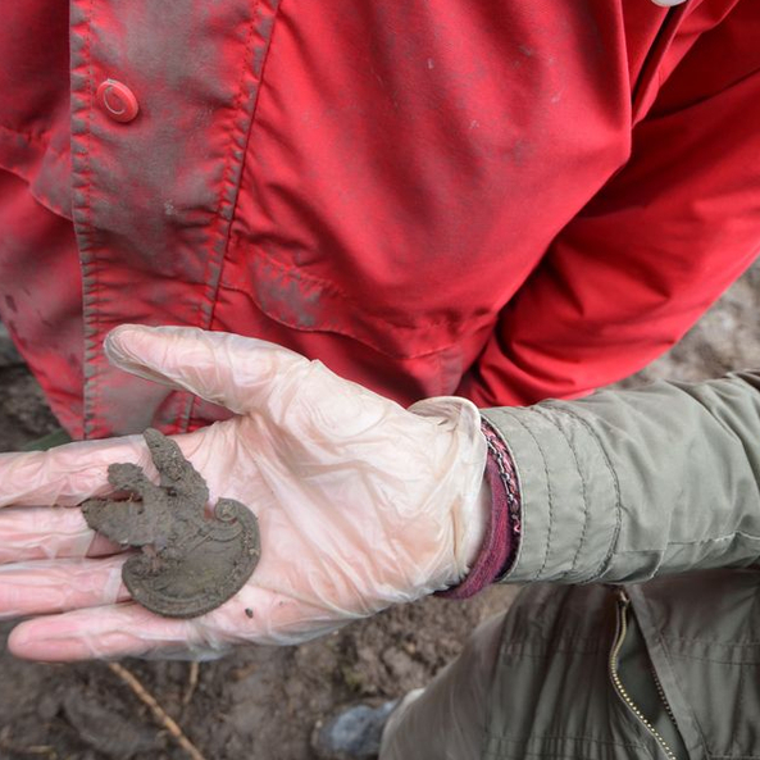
Please report the distance between the lens and the dark red wristband seen at (497, 523). Answer in cm. 22.6 cm.
Do you know how wide the muddy metal object seen at (177, 535) is (cm)? 5.6 cm.
How far apart are the muddy metal object seen at (177, 535) and the latex glove seen at (273, 459) in real space, point to point (cm)? 4.0 cm.
Estimate how far from the lens the latex glove seen at (273, 459) is. Answer in cm. 26.2 cm.
